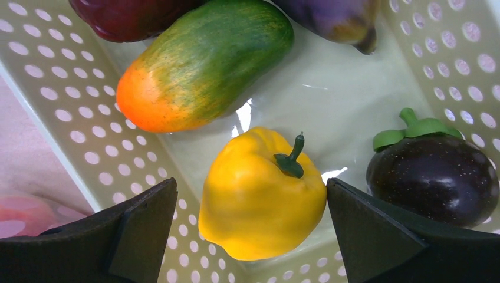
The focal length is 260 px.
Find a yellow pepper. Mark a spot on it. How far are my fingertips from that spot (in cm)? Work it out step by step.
Where the fingertips would meet: pixel (251, 190), depth ≈ 14.8 cm
Yellow pepper: pixel (262, 194), depth ≈ 13.0 cm
Forward = object depth - fingertip depth = 13.0 - 14.8 = -1.8 cm
Right of the fingertips ≈ 0.6 cm
Down from the fingertips ≈ -0.1 cm
Total distance = √(forward² + right² + down²) = √((-1.8)² + 0.6² + (-0.1)²) = 1.9 cm
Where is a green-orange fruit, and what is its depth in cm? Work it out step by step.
Position in the image: (207, 59)
Opposite edges: (169, 27), (236, 99)
Apparent span = √((236 - 169)² + (99 - 27)²) = 98 px
Actual span ≈ 5.6 cm
Distance from the camera = focal length × actual span / apparent span = 260 × 5.6 / 98 = 14.9 cm
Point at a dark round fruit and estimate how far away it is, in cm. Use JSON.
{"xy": [434, 171], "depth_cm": 12.7}
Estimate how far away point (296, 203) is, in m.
0.133
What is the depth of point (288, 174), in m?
0.137
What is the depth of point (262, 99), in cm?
19.5
